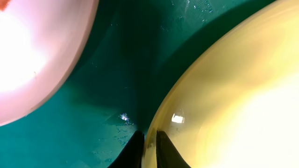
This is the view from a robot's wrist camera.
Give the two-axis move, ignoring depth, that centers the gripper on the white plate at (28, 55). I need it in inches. Jog 2.3 inches left and 2.1 inches up.
